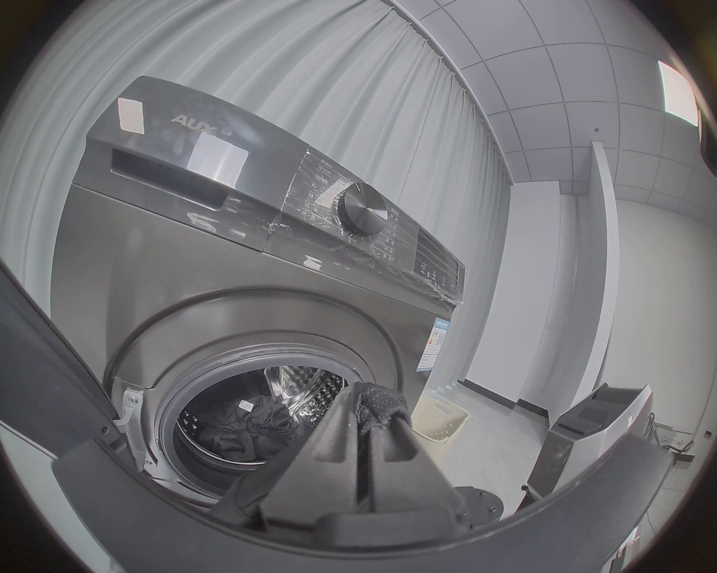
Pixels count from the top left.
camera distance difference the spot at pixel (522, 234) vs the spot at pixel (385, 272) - 1.80 m
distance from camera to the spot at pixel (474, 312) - 1.81 m
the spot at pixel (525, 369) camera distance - 1.71 m
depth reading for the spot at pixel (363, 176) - 0.80 m
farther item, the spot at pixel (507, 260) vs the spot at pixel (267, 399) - the spot at pixel (507, 260)
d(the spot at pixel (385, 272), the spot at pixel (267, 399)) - 0.42 m
